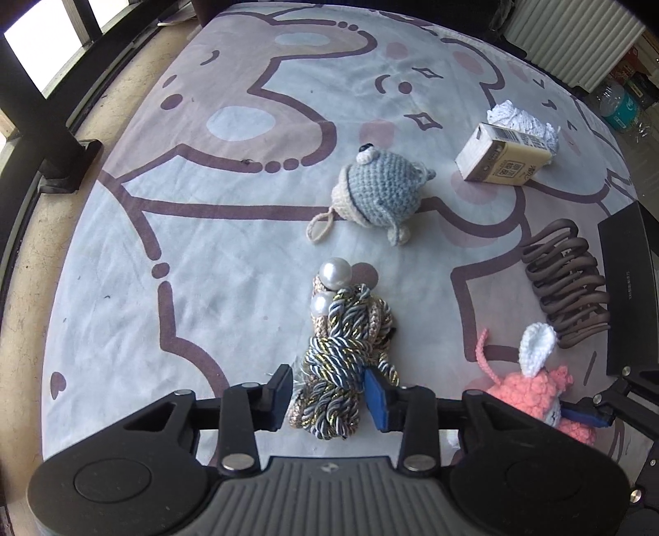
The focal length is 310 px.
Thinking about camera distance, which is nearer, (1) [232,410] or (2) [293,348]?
(1) [232,410]

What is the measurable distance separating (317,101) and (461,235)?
176 mm

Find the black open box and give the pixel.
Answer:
(622, 289)

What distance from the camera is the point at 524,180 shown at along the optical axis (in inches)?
8.98

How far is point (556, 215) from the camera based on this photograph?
0.240 meters

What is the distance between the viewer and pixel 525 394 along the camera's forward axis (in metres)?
0.155

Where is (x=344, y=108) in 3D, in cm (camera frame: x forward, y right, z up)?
(24.0, 1.5, 17.5)

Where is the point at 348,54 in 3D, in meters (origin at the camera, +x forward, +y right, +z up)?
(0.264, 0.023, 0.279)

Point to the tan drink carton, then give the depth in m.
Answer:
[503, 163], 0.205 m

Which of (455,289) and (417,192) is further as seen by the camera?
(455,289)

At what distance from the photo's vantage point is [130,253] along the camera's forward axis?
0.201m

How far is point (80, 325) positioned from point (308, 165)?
224 millimetres

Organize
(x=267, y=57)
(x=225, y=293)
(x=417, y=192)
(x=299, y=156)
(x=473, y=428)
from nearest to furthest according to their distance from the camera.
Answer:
(x=473, y=428) < (x=417, y=192) < (x=225, y=293) < (x=299, y=156) < (x=267, y=57)

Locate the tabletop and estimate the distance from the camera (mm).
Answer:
(231,256), 203 mm

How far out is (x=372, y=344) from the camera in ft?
0.532

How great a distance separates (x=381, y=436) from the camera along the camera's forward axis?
0.184 metres

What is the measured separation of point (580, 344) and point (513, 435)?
0.782 feet

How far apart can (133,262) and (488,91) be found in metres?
0.424

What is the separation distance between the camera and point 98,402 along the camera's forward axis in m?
0.174

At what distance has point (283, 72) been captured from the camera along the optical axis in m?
0.250
